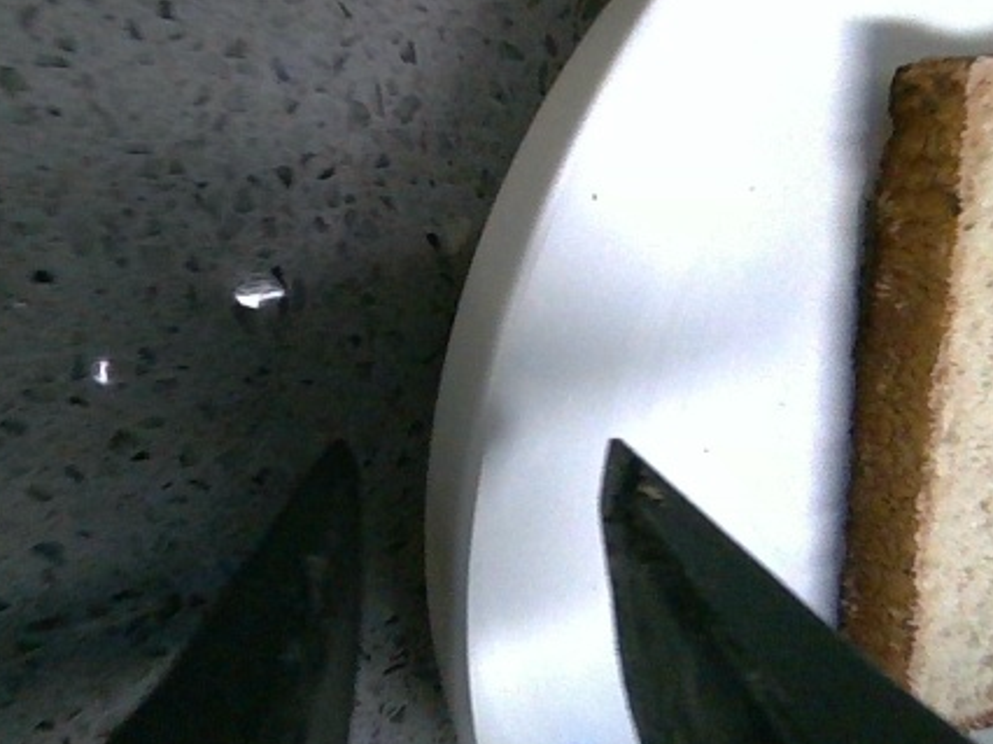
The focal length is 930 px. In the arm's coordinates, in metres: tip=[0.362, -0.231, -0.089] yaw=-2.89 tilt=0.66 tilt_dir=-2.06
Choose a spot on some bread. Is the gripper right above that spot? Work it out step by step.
Bread: pixel (982, 591)
Going straight down, the gripper lands at: (396, 470)
Gap right in the image ≈ 0.102 m
Gap up in the image ≈ -0.026 m
Image right, in the arm's axes = (cos(yaw), sin(yaw)) = (cos(-2.89), sin(-2.89)) = (-0.969, -0.249)
Image up, in the arm's axes = (-sin(yaw), cos(yaw)) = (0.249, -0.969)
Move = gap right × image right + gap up × image up = 0.102 × (-0.969, -0.249) + (-0.026) × (0.249, -0.969) = (-0.105, 0.000) m
Goal = tip + move = (0.362, -0.231) + (-0.105, 0.000) = (0.257, -0.231) m
Distance to move = √((-0.105)² + 0.000²) = 0.105 m
Lined up (within 0.02 m)? 0.105 ≥ 0.02, so no
